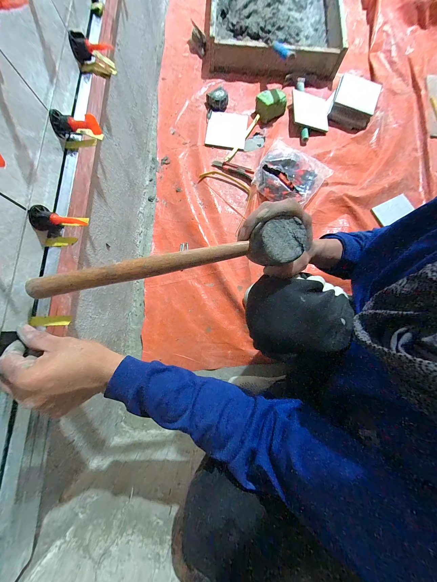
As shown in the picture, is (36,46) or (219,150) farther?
(219,150)

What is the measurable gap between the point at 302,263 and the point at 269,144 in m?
0.76

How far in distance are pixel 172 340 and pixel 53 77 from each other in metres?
0.58

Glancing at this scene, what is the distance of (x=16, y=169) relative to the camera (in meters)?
0.24

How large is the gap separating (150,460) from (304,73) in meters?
1.43

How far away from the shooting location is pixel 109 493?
14.17 inches

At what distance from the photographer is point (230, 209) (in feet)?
2.39

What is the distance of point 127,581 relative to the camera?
0.24 metres

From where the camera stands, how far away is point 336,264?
36.2 cm

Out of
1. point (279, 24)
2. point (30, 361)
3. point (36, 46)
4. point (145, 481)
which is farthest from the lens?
point (279, 24)

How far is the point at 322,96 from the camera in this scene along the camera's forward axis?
854 mm

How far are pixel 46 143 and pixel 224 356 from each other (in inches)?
23.60

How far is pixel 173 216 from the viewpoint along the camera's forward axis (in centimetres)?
71.8

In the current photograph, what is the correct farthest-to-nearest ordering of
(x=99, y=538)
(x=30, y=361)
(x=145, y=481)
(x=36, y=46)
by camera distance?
(x=145, y=481) > (x=99, y=538) > (x=36, y=46) > (x=30, y=361)

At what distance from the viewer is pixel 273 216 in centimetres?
22.5

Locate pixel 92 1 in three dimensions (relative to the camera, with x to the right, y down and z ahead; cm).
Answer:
(-22.9, -52.9, 36.6)

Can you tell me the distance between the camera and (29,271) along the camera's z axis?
257 mm

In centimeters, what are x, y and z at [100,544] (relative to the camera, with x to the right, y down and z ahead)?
(-16.4, 35.1, 27.8)

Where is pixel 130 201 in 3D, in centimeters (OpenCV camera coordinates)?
(-27.2, -27.7, 62.3)

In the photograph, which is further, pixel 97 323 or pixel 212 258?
pixel 97 323

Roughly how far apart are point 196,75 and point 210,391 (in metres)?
1.19

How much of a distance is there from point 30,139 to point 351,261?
1.626ft

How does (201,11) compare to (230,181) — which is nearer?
(230,181)
